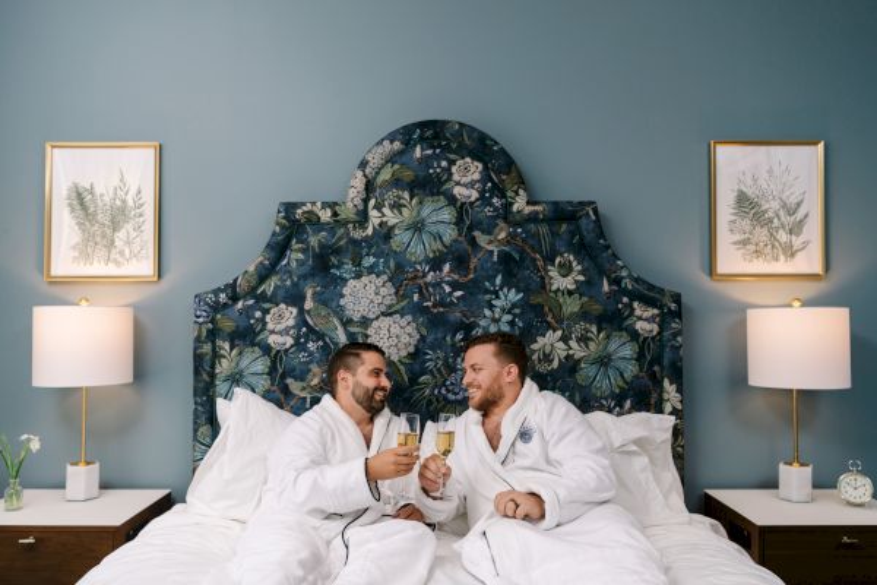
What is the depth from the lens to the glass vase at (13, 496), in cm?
241.0
